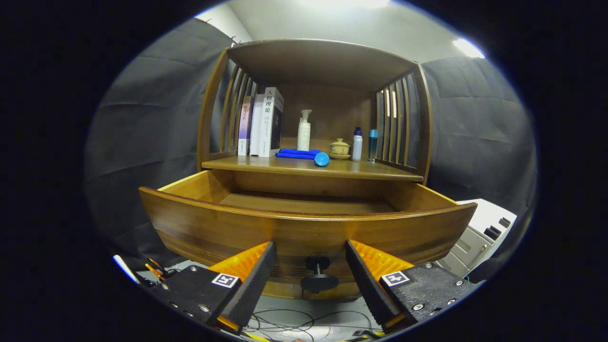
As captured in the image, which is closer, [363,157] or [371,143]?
[371,143]

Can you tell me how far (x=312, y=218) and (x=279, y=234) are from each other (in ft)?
0.125

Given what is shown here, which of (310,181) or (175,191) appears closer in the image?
(175,191)

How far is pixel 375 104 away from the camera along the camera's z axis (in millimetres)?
579

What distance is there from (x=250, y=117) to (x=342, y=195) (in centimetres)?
42.0

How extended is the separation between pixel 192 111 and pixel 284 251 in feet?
3.505

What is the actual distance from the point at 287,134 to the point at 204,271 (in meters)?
0.623

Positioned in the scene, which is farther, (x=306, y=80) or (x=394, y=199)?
(x=306, y=80)

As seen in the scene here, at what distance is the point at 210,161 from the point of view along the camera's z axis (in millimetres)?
326

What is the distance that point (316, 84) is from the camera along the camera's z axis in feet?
1.848

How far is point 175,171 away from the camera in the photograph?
25.78 inches

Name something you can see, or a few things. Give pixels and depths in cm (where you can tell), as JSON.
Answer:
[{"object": "wooden drawer", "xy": [304, 228], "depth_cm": 13.7}, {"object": "small lidded cup", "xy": [339, 148], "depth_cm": 52.3}, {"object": "white box", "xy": [482, 232]}, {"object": "white pump bottle", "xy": [304, 130], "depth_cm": 52.0}, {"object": "blue cloth", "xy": [297, 153], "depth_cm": 49.8}]

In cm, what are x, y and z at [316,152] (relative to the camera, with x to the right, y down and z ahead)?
(2.6, -9.6, 52.7)

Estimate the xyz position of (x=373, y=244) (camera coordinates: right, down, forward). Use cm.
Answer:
(7.0, 8.4, 14.4)

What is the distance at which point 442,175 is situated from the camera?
0.818 m

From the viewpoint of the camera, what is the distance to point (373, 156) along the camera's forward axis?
56.7 centimetres

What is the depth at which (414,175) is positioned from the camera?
321 mm

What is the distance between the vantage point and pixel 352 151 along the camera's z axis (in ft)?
1.770
